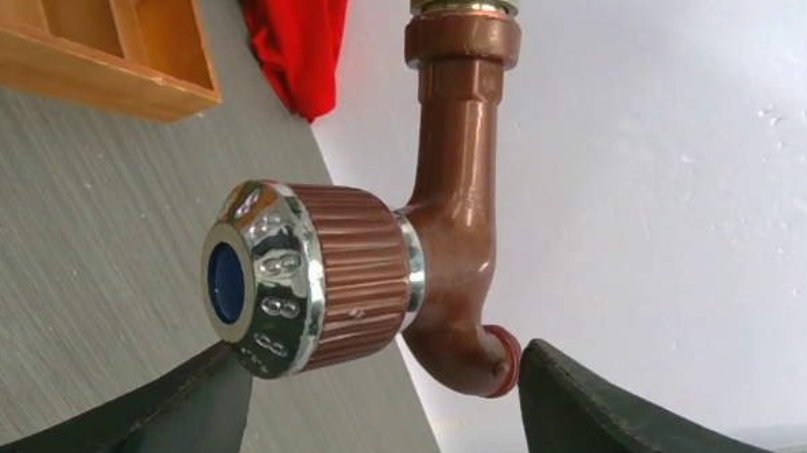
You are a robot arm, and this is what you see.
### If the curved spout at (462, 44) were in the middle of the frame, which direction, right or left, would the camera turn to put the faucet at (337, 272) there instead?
left

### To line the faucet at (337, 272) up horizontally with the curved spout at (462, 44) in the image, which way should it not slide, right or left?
left

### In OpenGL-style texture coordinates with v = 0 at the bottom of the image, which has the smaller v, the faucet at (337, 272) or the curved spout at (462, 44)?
the faucet

